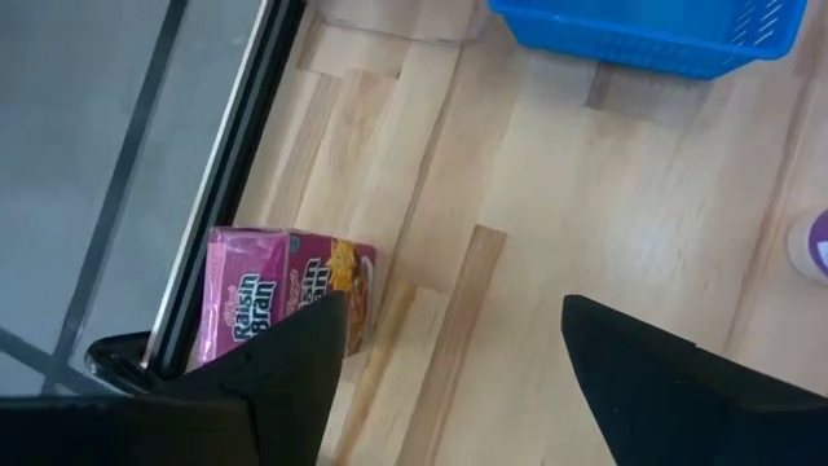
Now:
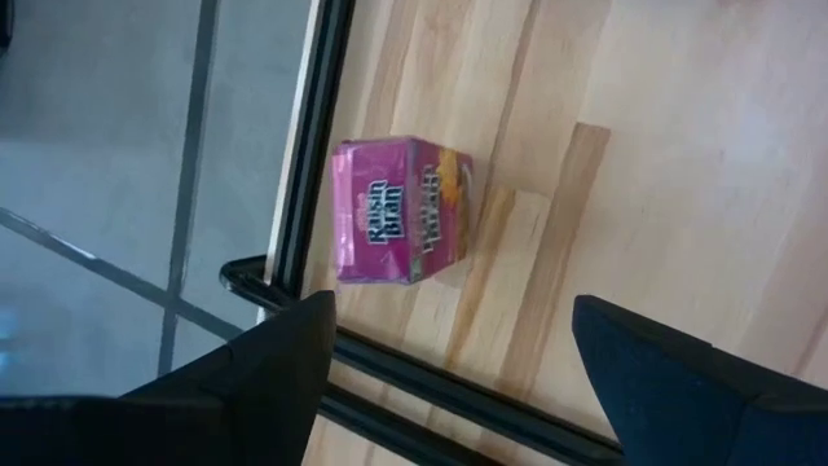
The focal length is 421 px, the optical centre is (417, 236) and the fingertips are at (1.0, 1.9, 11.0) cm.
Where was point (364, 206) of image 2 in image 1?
[233, 299]
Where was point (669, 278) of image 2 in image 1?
[559, 383]
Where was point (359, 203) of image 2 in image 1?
[228, 296]
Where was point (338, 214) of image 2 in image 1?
[206, 306]
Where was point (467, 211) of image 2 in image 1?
[365, 303]
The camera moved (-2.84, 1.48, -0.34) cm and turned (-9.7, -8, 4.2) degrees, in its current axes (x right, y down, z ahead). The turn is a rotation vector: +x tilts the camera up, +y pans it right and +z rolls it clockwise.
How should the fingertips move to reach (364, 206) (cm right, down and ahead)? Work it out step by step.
Match in image 1: (233, 299)
Lens distortion: small
With the camera's turn undone = (233, 299) rotated by (9.7, 8, -4.2) degrees = (303, 236)
Parallax in x = 303 - 364 = -61 px
Pixels from centre = 303 - 417 = -114 px
Depth = (focal length · move right - pixels from centre · move ahead) / parallax = (421 · (-2.84) - (-114) · (-0.34)) / (-61) = (-1195.64 - 38.76) / (-61) = -1234.4 / (-61) = 20.2 cm
Right of the camera = (x - centre x) · depth / focal length = (364 - 417) · 20.2 / 421 = -2.5 cm
Down from the camera = (y - centre y) · depth / focal length = (206 - 236) · 20.2 / 421 = -1.4 cm
Offset = (right, down, depth) - fingertips = (-2.5, -1.4, 20.2) - (1.0, 1.9, 11.0) = (-3.5, -3.3, 9.2) cm
Is that point where the fingertips would close? no
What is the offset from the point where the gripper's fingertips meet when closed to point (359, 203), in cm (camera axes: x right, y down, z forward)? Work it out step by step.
Match in image 1: (228, 296)
Lens distortion: small
With the camera's turn undone = (228, 296) rotated by (9.7, 8, -4.2) degrees = (299, 234)
Parallax in x = 299 - 359 = -60 px
Pixels from centre = 299 - 417 = -118 px
Depth = (focal length · move right - pixels from centre · move ahead) / parallax = (421 · (-2.84) - (-118) · (-0.34)) / (-60) = (-1195.64 - 40.12) / (-60) = -1235.76 / (-60) = 20.6 cm
Right of the camera = (x - centre x) · depth / focal length = (359 - 417) · 20.6 / 421 = -2.8 cm
Down from the camera = (y - centre y) · depth / focal length = (203 - 236) · 20.6 / 421 = -1.6 cm
Offset = (right, down, depth) - fingertips = (-2.8, -1.6, 20.6) - (1.0, 1.9, 11.0) = (-3.8, -3.5, 9.6) cm
Is that point where the fingertips would close? no
